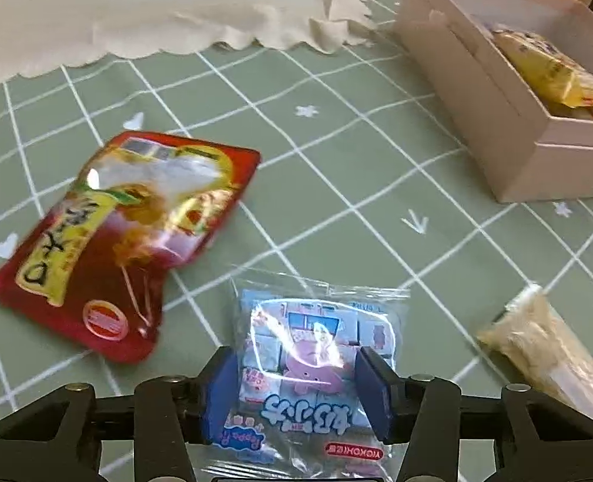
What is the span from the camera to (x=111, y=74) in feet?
0.929

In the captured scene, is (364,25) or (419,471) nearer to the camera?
(419,471)

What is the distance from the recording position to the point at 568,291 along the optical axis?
21.0 centimetres

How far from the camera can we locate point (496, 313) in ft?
0.657

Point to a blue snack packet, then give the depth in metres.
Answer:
(306, 371), 0.160 metres

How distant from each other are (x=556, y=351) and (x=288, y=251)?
0.447ft

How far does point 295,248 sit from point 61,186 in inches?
5.39

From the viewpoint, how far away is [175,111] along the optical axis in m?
0.263

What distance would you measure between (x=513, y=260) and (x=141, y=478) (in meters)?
0.216

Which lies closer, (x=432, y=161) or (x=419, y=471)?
(x=419, y=471)

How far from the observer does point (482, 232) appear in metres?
0.227

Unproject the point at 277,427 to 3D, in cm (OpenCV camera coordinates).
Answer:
(-0.7, 6.9, 15.2)

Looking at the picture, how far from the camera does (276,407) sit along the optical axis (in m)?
0.154

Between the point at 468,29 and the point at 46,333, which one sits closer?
the point at 46,333

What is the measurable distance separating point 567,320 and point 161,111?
10.57 inches

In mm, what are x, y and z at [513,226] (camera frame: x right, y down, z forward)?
(125, -9, 232)

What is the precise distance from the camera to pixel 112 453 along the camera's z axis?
14.8 cm

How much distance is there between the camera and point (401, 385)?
10.7cm
